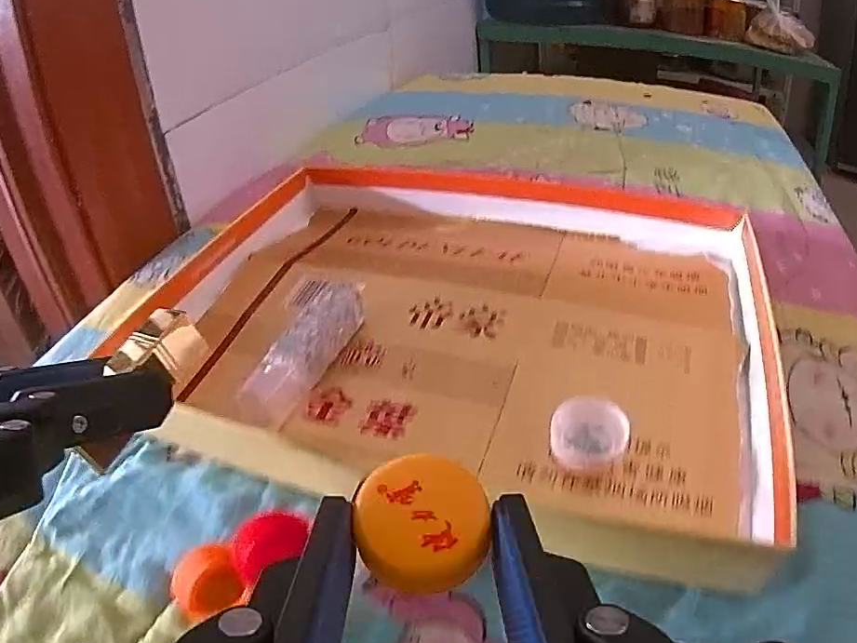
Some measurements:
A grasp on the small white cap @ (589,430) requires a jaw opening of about 0.031 m.
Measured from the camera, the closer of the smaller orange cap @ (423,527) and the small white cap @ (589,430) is the smaller orange cap.
